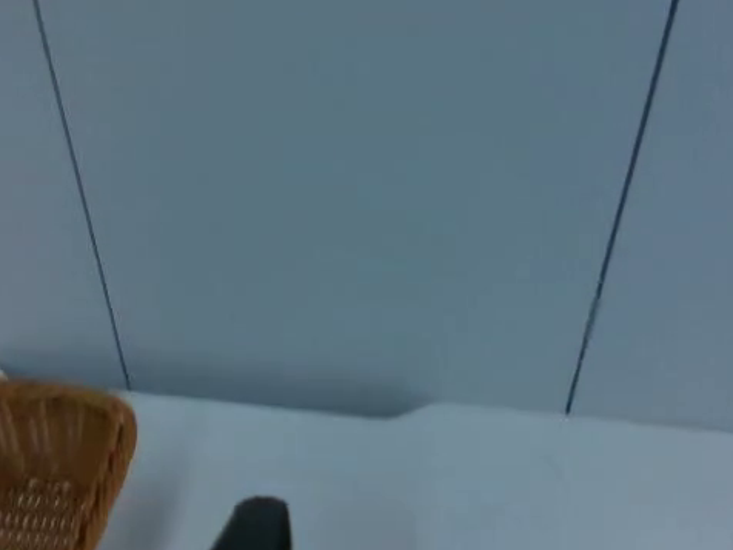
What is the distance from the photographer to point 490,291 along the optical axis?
71.9 centimetres

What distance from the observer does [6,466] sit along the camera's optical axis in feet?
2.229

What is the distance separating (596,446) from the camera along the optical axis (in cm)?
78.8

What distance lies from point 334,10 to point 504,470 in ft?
1.298

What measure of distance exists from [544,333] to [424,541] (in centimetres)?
18.7

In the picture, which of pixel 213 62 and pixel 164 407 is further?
pixel 164 407

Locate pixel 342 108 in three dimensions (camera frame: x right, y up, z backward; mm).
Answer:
(-16, 110, -623)

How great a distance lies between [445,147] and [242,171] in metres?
0.148

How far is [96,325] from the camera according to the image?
81.6cm

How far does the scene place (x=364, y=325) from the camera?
76.6cm

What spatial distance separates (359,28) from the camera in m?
0.580

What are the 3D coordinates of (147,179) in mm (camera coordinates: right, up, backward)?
(-162, 70, -690)

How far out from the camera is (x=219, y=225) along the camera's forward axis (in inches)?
28.04

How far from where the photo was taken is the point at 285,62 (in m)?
0.605

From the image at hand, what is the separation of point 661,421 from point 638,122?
0.305 metres

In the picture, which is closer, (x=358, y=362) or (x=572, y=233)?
(x=572, y=233)

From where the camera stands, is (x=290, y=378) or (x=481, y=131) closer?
(x=481, y=131)

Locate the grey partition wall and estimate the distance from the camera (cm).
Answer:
[348,145], 64.3 cm
